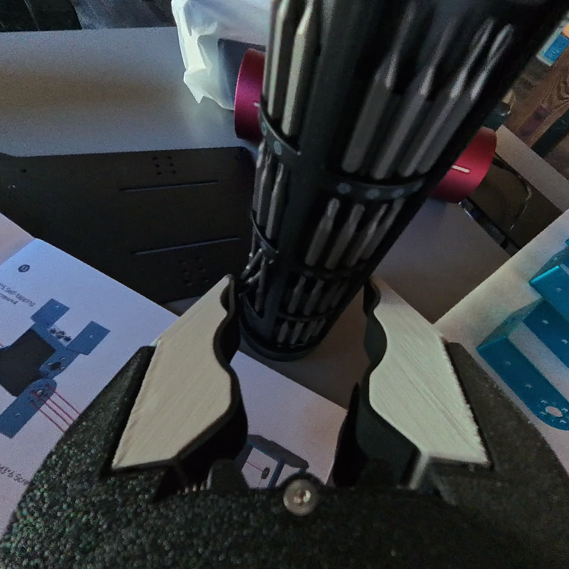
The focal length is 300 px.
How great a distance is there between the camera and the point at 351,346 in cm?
18.5

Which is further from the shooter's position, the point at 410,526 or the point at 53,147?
the point at 53,147

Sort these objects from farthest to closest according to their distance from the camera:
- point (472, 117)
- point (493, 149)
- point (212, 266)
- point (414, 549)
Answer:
point (493, 149)
point (212, 266)
point (472, 117)
point (414, 549)

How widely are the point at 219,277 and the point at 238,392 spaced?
128 millimetres

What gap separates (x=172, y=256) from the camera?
19.8 cm

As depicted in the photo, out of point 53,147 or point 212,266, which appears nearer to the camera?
point 212,266

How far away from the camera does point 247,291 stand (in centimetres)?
13.6

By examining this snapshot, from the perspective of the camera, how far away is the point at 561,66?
166.2 cm

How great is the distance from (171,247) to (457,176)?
22.3 centimetres

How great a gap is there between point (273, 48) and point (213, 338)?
7.4cm

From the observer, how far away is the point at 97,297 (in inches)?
6.80

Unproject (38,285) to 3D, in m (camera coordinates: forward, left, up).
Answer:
(0.170, 0.132, -0.002)

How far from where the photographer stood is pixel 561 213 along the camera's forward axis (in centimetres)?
30.0

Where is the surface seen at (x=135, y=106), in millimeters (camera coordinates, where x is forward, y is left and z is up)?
(268, 122, 145)

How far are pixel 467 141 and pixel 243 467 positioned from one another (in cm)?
15.7

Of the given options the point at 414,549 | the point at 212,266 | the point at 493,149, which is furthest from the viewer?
the point at 493,149

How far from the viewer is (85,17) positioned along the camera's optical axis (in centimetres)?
177.0

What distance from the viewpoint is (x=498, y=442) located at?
0.058 meters

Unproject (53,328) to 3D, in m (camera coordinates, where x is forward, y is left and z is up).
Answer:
(0.160, 0.118, -0.024)

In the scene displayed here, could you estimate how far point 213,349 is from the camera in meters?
0.089

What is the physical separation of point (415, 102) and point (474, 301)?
20.4cm

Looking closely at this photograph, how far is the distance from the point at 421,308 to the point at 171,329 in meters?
0.174

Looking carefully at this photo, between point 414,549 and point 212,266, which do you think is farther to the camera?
point 212,266
